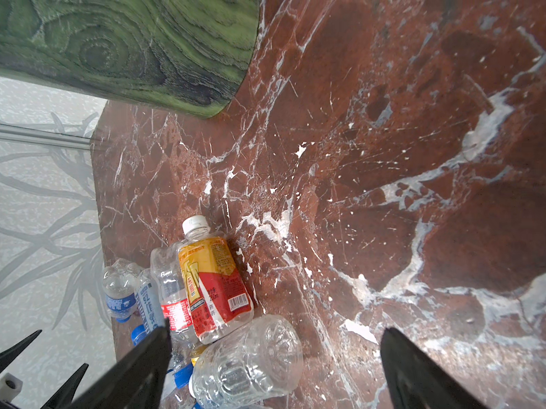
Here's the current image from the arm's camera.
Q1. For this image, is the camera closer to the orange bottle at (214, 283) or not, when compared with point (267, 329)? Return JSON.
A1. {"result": false}

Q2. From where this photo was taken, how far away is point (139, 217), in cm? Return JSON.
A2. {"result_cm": 48.8}

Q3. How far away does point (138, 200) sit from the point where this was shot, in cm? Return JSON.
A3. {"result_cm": 48.9}

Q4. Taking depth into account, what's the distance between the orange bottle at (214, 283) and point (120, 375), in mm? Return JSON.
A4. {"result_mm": 181}

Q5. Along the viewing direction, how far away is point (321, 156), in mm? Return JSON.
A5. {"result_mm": 213}

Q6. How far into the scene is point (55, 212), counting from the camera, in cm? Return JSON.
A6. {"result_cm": 67.8}

